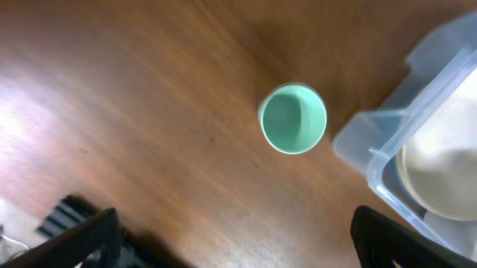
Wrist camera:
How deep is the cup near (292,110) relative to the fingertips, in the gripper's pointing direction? 26.6 cm
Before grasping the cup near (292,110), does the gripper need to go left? no
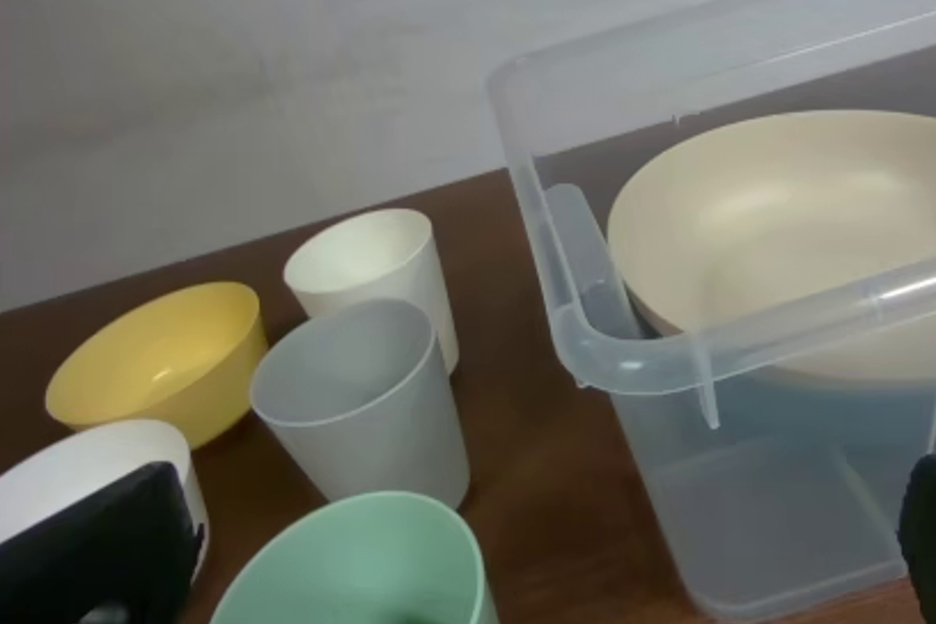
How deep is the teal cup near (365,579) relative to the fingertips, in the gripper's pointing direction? 9.1 cm
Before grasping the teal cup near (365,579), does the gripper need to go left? yes
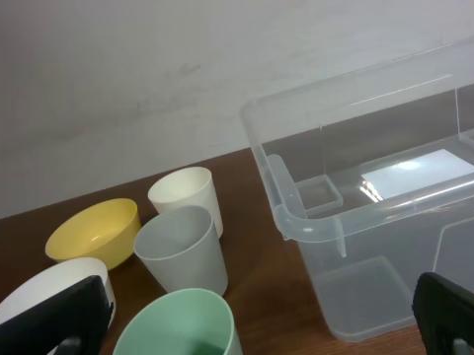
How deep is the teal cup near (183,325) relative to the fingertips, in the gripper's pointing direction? 9.1 cm
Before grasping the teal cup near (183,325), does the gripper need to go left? yes
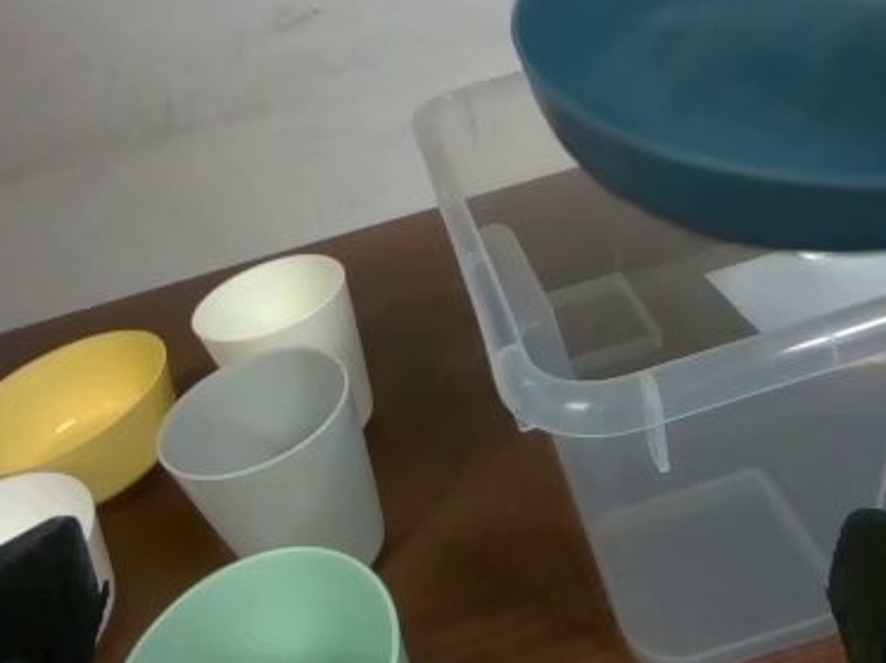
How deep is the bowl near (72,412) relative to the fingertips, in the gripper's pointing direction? 31.0 cm
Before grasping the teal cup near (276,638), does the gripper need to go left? yes
